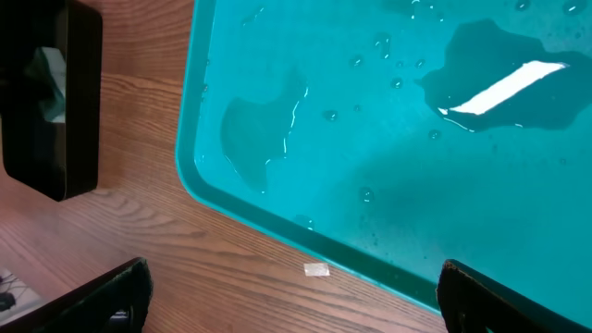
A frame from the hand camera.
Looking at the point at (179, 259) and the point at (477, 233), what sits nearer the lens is the point at (477, 233).
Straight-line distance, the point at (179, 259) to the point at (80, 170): 19.0 centimetres.
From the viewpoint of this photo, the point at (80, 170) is 40.7 centimetres away.
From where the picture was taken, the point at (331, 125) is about 25.7 centimetres away.
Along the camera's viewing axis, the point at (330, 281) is 27.5 centimetres out.
